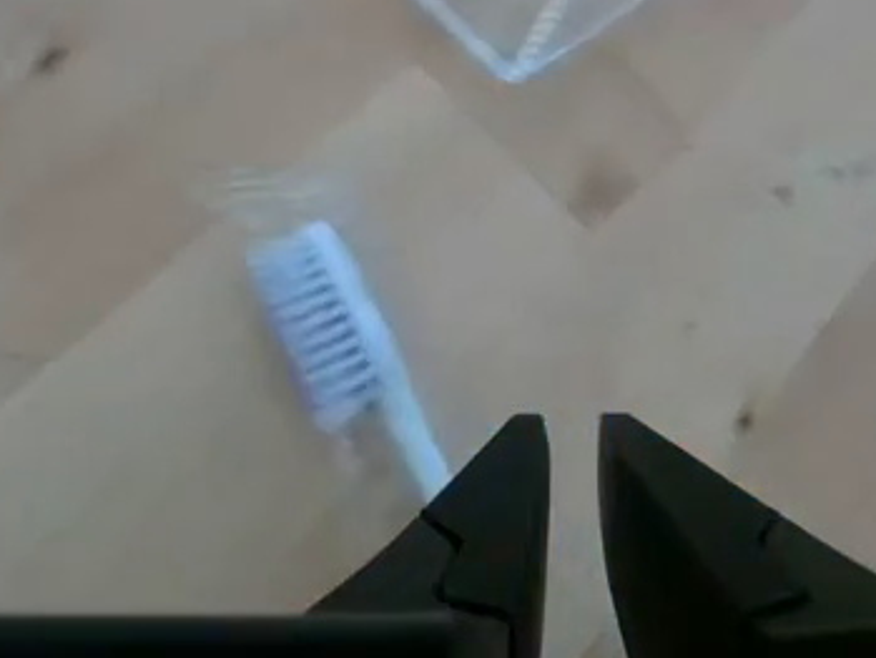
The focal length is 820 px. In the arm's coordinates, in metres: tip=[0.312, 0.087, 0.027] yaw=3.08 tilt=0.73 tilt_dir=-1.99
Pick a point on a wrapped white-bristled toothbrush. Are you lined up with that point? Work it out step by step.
Wrapped white-bristled toothbrush: at (332, 330)
Spot straight below the gripper: (498, 469)
Error right in the picture ~ -0.029 m
Error up in the picture ~ 0.021 m
Picture right, in the arm's axes = (cos(yaw), sin(yaw)) = (cos(3.08), sin(3.08)) = (-0.998, 0.062)
Picture up, in the arm's axes = (-sin(yaw), cos(yaw)) = (-0.062, -0.998)
Move = error right * picture right + error up * picture up = -0.029 * (-0.998, 0.062) + 0.021 * (-0.062, -0.998) = (0.028, -0.023) m
Goal = tip + move = (0.312, 0.087) + (0.028, -0.023) = (0.340, 0.064) m
Length of the move = sqrt(0.028**2 + (-0.023)**2) = 0.036 m
Lined up (within 0.02 m)? 0.036 >= 0.02, so no
